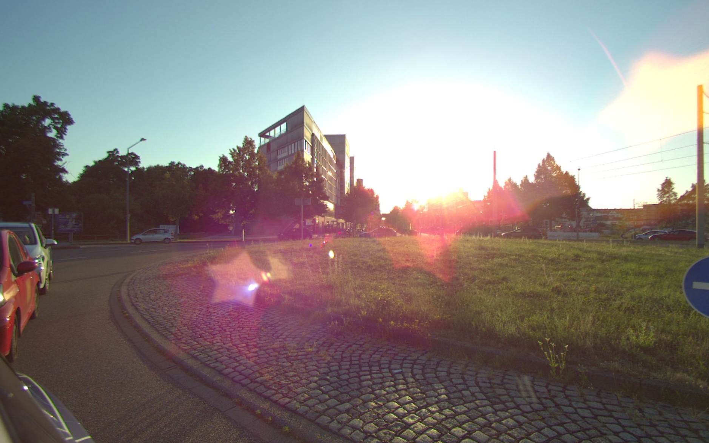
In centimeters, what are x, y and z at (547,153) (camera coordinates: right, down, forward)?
(3560, -1215, 6958)

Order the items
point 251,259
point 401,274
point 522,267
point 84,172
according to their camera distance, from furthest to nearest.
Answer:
1. point 84,172
2. point 251,259
3. point 522,267
4. point 401,274

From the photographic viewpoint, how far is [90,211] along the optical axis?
5103cm

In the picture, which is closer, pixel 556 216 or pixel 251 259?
pixel 251 259

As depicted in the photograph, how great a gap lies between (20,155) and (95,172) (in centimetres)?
2572

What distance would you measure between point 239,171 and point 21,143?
2200 centimetres

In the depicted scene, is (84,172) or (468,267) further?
(84,172)

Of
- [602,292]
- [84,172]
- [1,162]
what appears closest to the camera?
[602,292]

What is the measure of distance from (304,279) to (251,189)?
1701 inches

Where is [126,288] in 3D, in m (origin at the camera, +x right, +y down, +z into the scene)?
(-5.28, 1.51, 8.67)

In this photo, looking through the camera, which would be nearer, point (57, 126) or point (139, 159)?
point (57, 126)

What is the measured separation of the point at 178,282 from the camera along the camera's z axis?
29.9 feet

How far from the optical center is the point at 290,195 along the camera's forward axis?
52438mm

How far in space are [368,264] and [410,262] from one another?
131 cm

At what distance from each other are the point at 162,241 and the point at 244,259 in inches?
1058

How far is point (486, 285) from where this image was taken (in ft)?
24.6

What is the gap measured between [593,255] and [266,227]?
7099 centimetres

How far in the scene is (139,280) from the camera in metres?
9.63

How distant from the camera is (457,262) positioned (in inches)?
448

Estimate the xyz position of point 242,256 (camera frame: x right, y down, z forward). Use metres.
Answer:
(-4.40, 1.33, 14.77)

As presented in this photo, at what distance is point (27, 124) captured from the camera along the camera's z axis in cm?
4064

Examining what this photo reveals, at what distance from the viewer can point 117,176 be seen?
63.0 metres

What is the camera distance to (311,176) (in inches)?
2148
